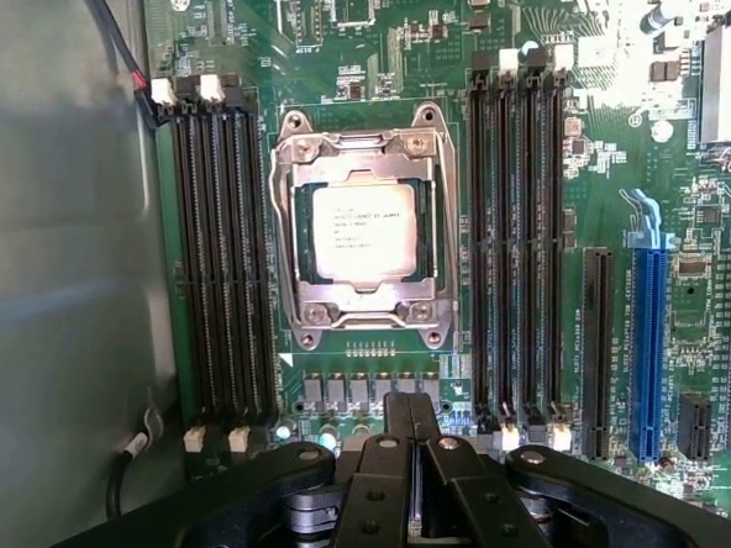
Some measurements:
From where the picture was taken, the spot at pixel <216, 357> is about 8.7 in away.
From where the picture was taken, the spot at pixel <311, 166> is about 7.9 in away.
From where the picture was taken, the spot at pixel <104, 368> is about 7.2 in away.
